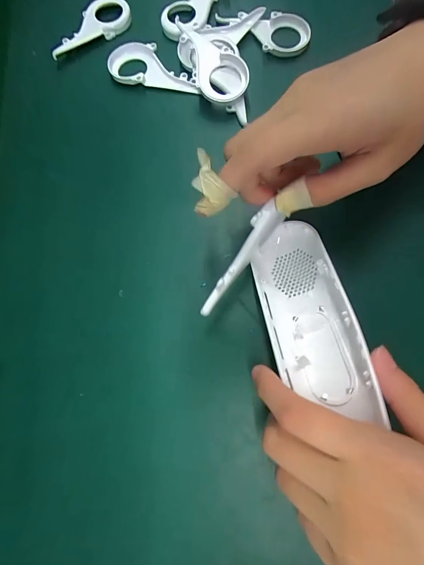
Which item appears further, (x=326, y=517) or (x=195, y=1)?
(x=195, y=1)

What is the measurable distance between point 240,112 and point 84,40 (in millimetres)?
179

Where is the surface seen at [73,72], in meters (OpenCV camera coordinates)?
(-0.135, -0.206, 0.318)

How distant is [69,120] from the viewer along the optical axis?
0.999 feet

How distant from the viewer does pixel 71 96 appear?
1.020ft

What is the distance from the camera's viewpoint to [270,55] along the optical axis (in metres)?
0.302

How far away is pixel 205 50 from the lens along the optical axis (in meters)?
0.288

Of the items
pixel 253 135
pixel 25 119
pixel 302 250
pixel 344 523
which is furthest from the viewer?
pixel 25 119

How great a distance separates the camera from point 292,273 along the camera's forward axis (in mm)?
232

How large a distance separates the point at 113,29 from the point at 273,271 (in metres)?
0.298

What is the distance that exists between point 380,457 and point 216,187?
15.0 cm

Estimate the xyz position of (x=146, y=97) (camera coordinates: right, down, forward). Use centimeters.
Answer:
(-6.2, -17.6, 30.3)

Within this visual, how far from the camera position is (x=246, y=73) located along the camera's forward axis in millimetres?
281

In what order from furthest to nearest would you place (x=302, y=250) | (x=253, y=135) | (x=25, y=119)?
(x=25, y=119)
(x=302, y=250)
(x=253, y=135)

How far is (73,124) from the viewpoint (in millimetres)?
305

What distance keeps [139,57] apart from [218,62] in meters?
0.085

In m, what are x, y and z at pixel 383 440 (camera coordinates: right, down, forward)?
(0.077, 0.071, 0.136)

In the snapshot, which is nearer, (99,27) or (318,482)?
(318,482)

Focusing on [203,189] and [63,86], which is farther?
[63,86]

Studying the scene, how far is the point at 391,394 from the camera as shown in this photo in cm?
15.8

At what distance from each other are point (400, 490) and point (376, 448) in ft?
0.053

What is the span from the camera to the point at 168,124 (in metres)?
0.306

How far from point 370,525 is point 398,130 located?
182mm
